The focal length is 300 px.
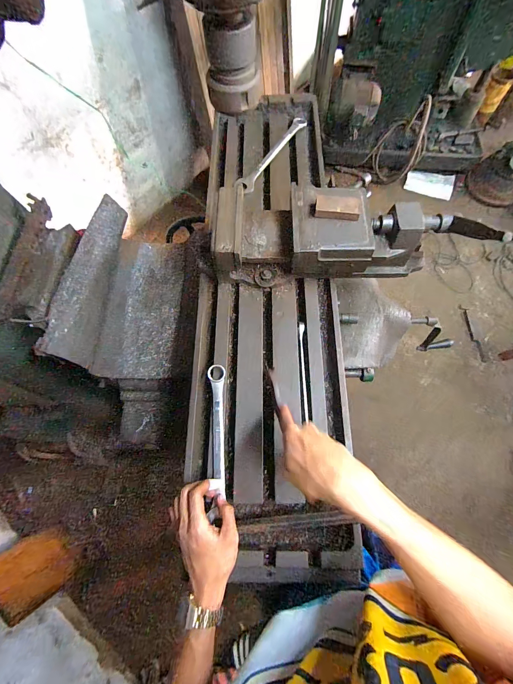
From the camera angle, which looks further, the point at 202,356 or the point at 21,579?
the point at 21,579

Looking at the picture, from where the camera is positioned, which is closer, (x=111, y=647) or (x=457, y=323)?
(x=111, y=647)

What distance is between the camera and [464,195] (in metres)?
1.774

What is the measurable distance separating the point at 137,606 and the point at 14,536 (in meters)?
0.539

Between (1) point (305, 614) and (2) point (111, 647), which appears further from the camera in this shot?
(2) point (111, 647)

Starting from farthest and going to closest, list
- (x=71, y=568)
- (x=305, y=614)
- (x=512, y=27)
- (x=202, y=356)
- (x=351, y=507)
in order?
1. (x=512, y=27)
2. (x=71, y=568)
3. (x=202, y=356)
4. (x=305, y=614)
5. (x=351, y=507)

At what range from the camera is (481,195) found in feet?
5.678

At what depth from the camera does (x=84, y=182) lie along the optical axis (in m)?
1.390

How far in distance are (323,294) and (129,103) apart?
144.1cm

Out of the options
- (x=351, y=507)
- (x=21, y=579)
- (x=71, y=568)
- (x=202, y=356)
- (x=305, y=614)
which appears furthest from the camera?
(x=71, y=568)

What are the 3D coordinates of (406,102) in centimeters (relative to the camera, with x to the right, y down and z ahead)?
(80.0, -128.1, 160.5)

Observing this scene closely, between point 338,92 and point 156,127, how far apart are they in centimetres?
96.4

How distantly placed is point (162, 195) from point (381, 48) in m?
1.320

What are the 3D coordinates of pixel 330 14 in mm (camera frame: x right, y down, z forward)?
(335, -1474, 1348)

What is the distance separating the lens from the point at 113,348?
0.720m

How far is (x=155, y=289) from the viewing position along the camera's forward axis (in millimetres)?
787

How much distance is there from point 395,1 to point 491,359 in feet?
5.537

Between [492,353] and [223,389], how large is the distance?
1.548 meters

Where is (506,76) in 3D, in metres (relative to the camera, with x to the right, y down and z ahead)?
(1.509, -1.602, 1.809)

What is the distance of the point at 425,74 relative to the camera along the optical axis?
1521 mm

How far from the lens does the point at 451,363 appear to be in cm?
144.9

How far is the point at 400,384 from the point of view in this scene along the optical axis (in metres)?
1.486

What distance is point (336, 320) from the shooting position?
21.70 inches
